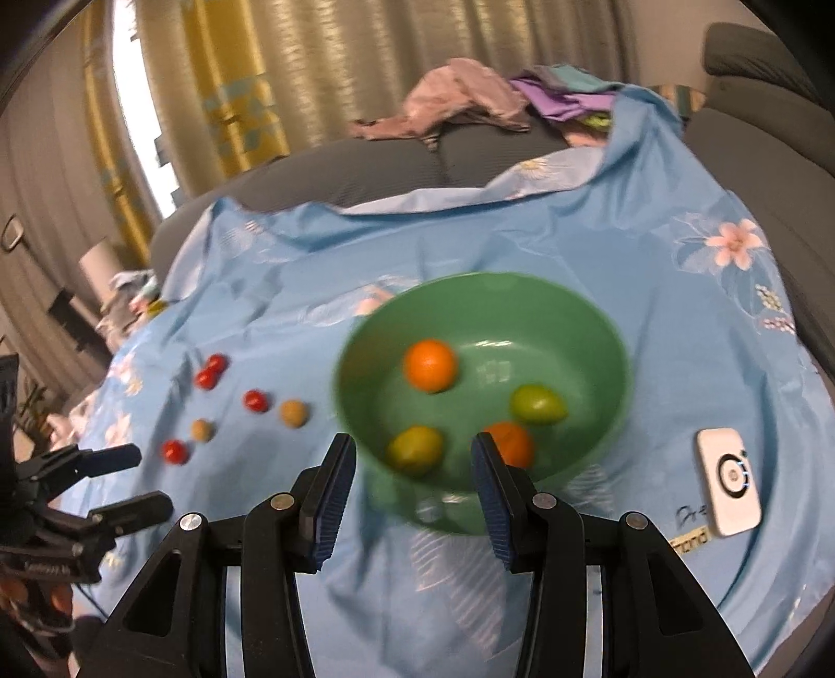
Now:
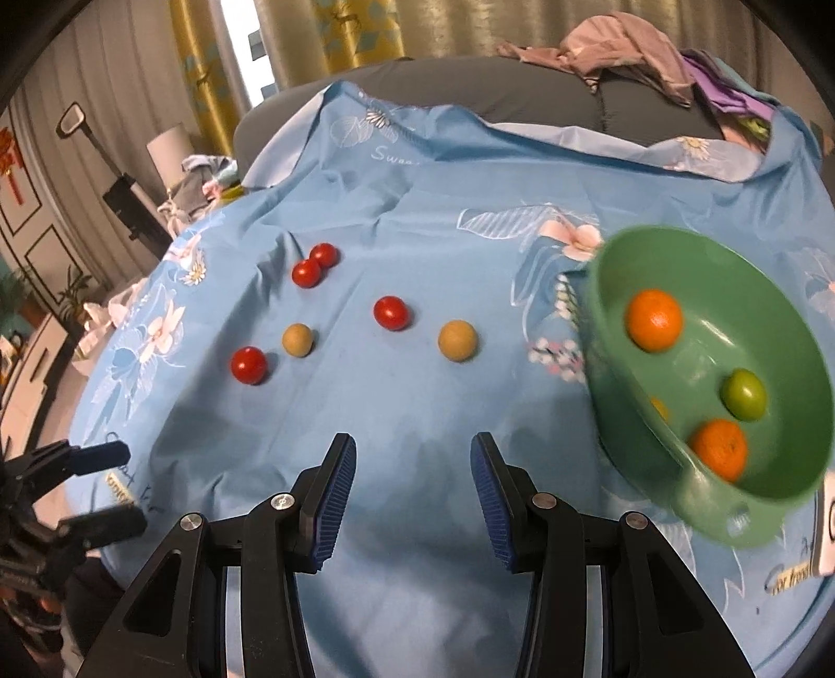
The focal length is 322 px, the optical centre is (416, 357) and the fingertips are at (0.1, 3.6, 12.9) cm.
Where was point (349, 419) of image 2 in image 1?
[236, 479]
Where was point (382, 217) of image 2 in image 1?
[251, 326]
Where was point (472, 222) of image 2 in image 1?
[311, 316]
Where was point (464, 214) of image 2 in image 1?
[305, 310]
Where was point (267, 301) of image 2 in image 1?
[183, 403]
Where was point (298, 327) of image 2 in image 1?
[200, 422]
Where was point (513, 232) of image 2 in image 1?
[339, 317]
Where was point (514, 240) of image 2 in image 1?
[341, 323]
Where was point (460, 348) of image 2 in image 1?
[295, 419]
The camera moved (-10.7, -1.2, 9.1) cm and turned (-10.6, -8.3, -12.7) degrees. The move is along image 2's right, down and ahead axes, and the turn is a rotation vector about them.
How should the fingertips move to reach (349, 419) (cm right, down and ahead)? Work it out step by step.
In image 1: (236, 479)
Lens distortion: too large to triangulate
Depth: about 20.5 cm
Right of the camera = (x - centre x) * depth / focal length = (349 - 416) * 20.5 / 322 = -4.3 cm
Down from the camera = (y - centre y) * depth / focal length = (419 - 357) * 20.5 / 322 = 3.9 cm
From the fingertips = (right, down, depth) - fingertips = (-4.3, 3.9, 20.5) - (0.1, 3.6, 12.9) = (-4.4, 0.3, 7.6) cm
If I closed now, would that point be between the fingertips? no
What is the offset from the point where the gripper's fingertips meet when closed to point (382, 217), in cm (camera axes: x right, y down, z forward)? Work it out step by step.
In image 1: (251, 326)
Lens distortion: too large to triangulate
Depth: about 30.3 cm
Right of the camera: about -3.4 cm
Down from the camera: about -14.2 cm
From the fingertips = (right, down, depth) - fingertips = (-3.4, -14.2, 30.3) - (0.1, 3.6, 12.9) = (-3.5, -17.8, 17.4) cm
If I closed now, would that point be between the fingertips? no
